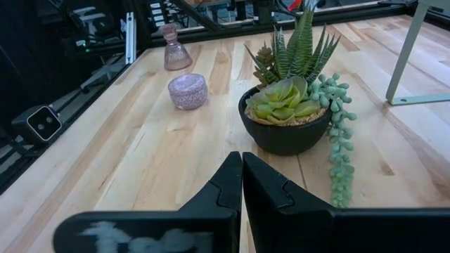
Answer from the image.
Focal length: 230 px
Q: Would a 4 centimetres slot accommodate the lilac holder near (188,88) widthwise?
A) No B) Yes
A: A
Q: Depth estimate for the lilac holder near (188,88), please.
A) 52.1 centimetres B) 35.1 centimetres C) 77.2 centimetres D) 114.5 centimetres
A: B
